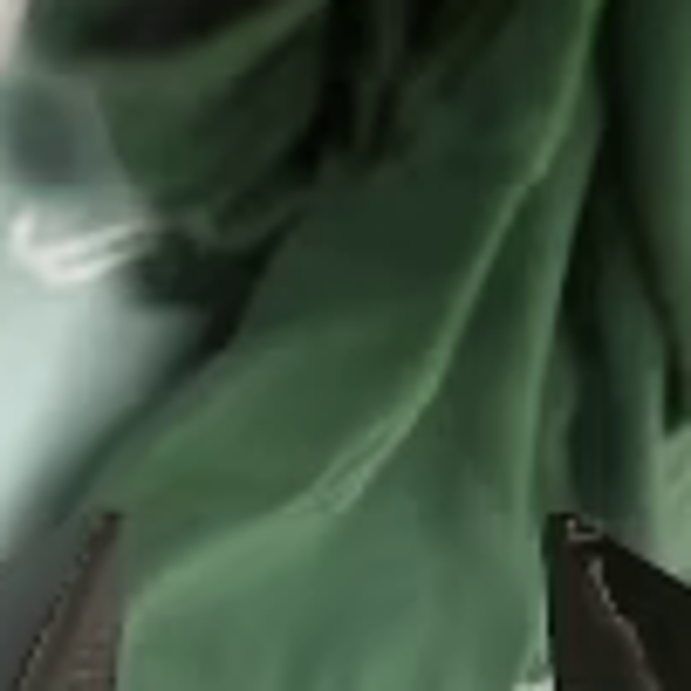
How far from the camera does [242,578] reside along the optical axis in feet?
0.833

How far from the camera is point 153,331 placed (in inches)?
8.65

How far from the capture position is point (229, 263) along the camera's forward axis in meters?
0.226

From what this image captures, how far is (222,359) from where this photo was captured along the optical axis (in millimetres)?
228

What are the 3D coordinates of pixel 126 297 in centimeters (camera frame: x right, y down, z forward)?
(-2.8, -0.6, 21.2)

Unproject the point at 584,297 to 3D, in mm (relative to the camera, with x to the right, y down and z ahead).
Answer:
(42, -8, 285)

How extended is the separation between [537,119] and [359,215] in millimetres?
28

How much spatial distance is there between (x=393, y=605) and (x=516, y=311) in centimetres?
6.0

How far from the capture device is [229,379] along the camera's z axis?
226mm

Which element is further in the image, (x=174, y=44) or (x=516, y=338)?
(x=516, y=338)

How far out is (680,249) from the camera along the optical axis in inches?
10.53

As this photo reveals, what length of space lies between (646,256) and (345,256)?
64 millimetres

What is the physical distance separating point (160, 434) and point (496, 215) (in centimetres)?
5.5

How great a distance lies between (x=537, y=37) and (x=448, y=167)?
0.022 metres

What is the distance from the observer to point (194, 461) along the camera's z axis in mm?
227

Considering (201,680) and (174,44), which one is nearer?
(174,44)

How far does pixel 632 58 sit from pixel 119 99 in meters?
0.088

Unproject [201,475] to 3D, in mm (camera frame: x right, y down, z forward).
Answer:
(-20, 18, 228)

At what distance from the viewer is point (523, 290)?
263 mm

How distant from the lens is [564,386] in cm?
29.6
